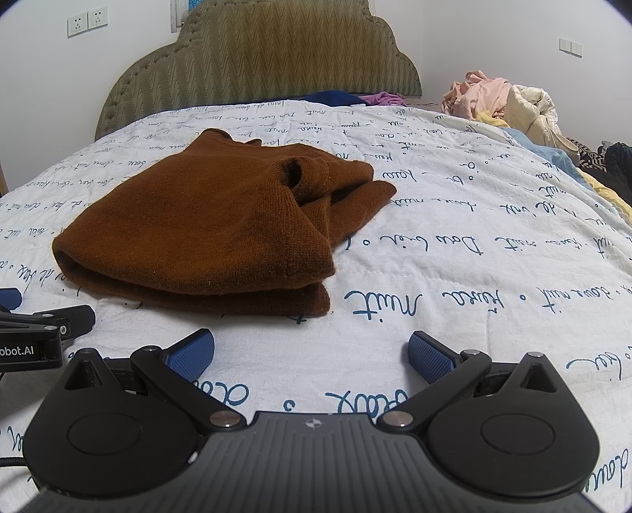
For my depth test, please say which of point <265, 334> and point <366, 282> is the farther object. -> Of point <265, 334> and point <366, 282>, the more remote from the camera is point <366, 282>.
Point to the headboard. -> <277, 55>
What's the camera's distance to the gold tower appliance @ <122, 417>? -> This image doesn't seem to have a gold tower appliance in it.
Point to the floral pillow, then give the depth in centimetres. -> I don't see a floral pillow.
